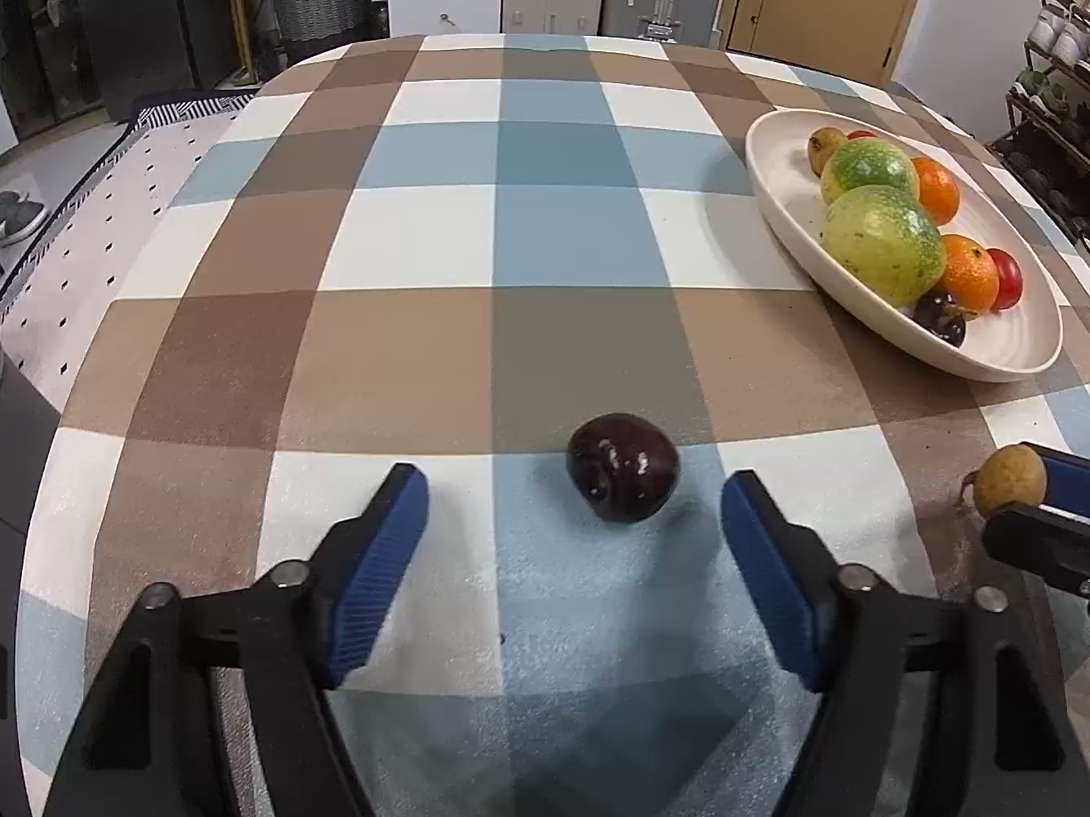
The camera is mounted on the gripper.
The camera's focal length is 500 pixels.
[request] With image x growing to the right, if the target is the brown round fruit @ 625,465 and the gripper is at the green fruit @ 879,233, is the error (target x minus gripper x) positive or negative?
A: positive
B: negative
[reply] B
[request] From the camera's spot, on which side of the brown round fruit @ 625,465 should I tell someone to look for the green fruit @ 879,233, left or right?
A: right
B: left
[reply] A
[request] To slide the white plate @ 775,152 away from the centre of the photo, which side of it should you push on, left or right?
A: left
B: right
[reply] A
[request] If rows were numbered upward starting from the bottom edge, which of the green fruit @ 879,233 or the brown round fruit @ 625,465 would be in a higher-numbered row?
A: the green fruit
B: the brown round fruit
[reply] A
